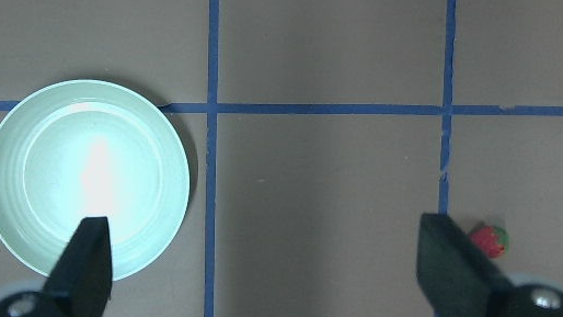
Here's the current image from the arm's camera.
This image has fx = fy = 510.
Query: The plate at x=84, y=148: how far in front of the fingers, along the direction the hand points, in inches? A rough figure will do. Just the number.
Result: 13
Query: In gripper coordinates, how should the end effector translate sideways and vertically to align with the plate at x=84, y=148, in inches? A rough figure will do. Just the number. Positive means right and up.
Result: [-6, -3]
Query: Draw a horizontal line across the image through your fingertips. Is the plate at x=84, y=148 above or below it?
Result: above
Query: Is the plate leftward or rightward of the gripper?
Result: left
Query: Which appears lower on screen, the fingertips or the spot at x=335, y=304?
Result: the spot at x=335, y=304
